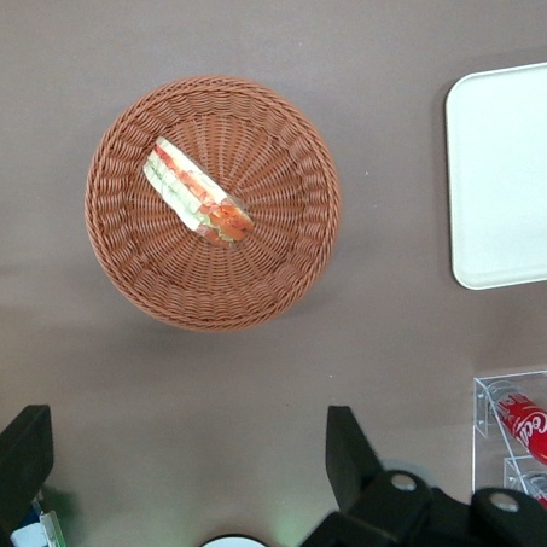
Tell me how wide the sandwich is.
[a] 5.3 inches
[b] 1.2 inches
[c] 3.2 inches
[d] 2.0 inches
d
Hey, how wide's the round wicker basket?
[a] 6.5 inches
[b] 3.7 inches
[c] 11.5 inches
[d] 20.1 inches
c
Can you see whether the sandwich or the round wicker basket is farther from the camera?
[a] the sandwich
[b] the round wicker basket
b
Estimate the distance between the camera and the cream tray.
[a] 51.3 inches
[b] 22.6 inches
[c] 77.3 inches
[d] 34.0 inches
b
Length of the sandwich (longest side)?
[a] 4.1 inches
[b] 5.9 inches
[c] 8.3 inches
b
